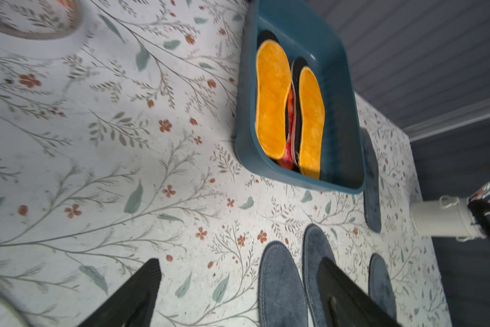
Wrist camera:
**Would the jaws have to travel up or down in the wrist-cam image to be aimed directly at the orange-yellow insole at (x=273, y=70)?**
up

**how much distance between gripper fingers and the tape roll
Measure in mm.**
259

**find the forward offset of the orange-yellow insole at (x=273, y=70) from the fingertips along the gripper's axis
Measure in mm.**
283

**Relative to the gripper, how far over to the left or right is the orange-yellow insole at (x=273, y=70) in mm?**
61 to the right

